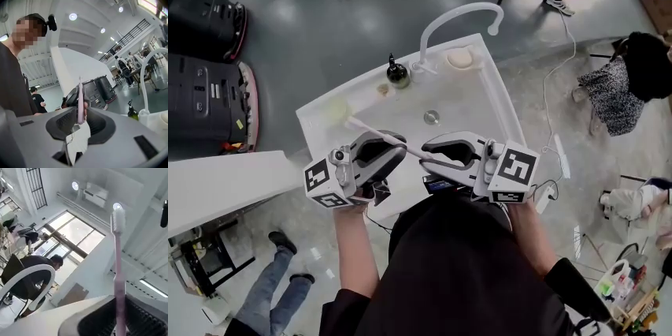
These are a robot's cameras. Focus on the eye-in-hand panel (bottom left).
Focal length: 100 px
| camera depth of pixel x=45, y=184 | 5.73 meters. |
| greater camera distance (pixel x=150, y=241, pixel x=51, y=222) | Pixel x=51, y=222. |
| depth offset pixel x=94, y=169 relative to pixel x=146, y=188 | 3.81 meters. |
